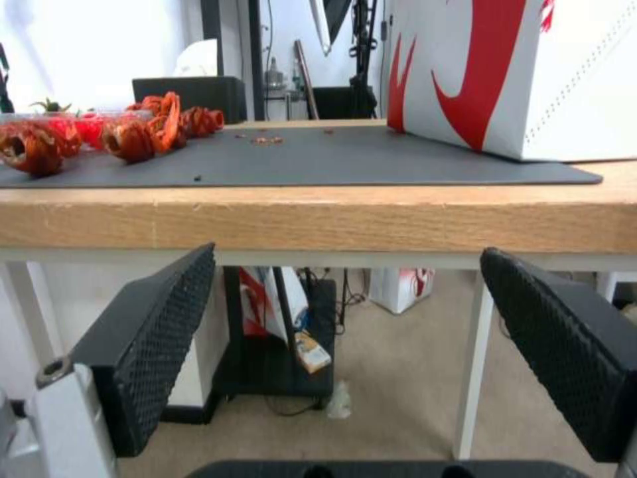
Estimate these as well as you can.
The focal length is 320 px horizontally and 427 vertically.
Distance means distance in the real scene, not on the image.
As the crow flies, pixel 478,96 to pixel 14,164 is 34.9 cm.
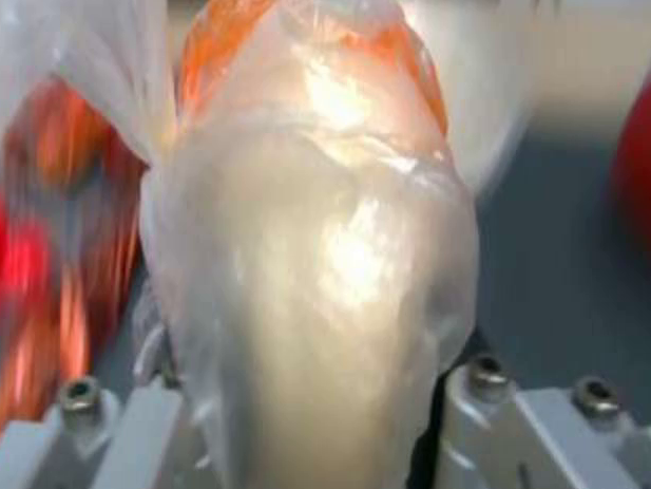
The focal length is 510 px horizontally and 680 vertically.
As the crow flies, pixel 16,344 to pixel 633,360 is 30.5 cm.
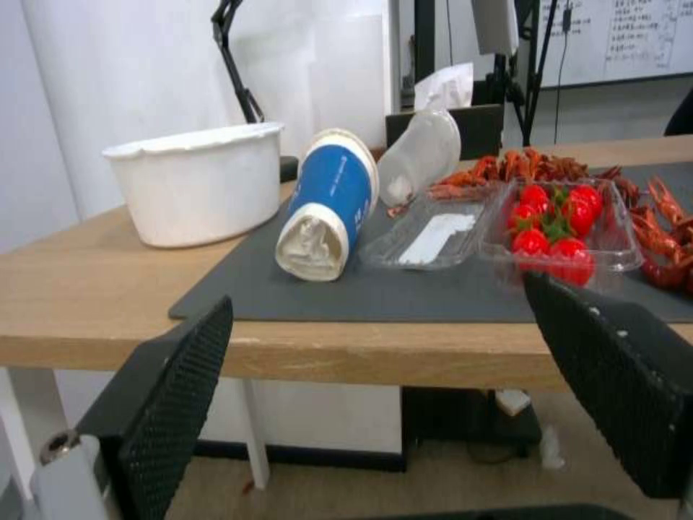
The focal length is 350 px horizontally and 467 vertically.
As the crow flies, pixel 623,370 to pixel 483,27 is 160.9 cm.
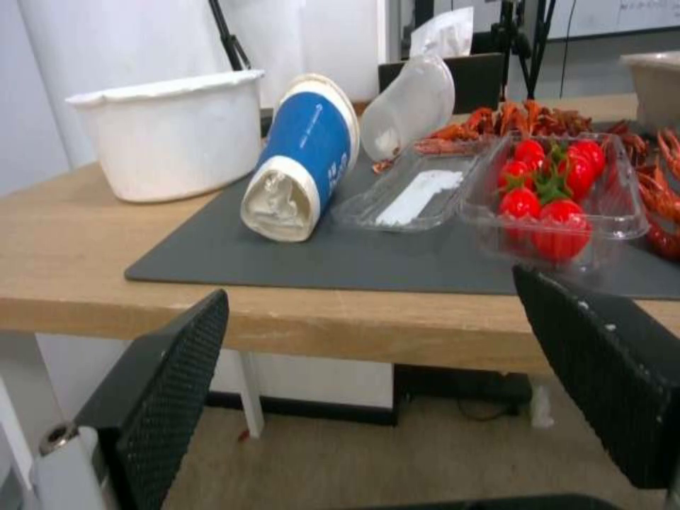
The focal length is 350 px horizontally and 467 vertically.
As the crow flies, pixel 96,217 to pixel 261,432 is 90.9 cm.
